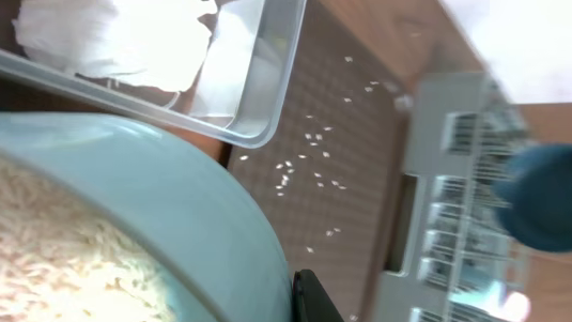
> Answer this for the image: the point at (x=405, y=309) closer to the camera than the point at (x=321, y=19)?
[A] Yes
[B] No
B
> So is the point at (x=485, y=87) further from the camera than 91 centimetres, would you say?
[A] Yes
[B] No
B
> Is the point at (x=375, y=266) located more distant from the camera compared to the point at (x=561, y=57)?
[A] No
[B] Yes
A
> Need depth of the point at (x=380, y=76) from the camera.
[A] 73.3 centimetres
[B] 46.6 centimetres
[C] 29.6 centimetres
B
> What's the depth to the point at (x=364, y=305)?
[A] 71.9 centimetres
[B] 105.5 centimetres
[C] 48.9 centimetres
C
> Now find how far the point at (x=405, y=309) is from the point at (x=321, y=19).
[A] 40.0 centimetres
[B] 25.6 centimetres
A
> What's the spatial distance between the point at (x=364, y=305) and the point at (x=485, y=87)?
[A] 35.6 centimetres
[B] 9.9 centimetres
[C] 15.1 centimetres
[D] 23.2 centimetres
A
